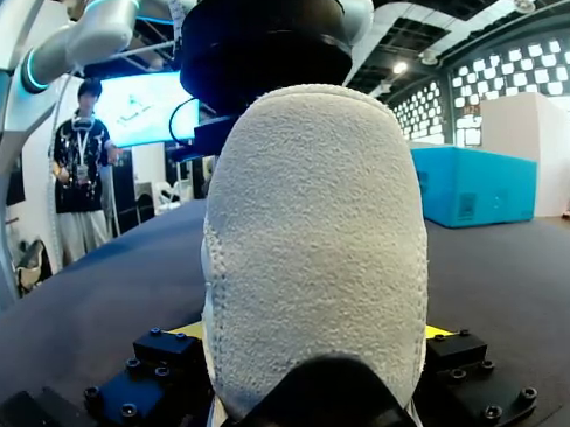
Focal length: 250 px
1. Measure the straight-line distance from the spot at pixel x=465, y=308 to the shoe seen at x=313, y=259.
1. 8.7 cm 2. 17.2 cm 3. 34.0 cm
2
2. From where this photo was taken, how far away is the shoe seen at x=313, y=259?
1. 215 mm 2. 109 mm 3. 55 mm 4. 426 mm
3
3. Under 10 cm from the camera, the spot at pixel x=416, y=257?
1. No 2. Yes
2
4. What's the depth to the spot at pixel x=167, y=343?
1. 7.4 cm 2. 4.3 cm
1
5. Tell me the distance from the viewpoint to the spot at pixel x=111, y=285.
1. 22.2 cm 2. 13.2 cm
1
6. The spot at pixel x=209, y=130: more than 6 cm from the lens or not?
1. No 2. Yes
2
